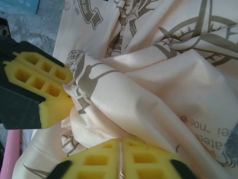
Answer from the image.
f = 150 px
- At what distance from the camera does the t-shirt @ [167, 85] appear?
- 9.3 cm.
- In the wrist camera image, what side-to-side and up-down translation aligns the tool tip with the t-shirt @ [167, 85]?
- Right by 3.0 cm, up by 3.4 cm.
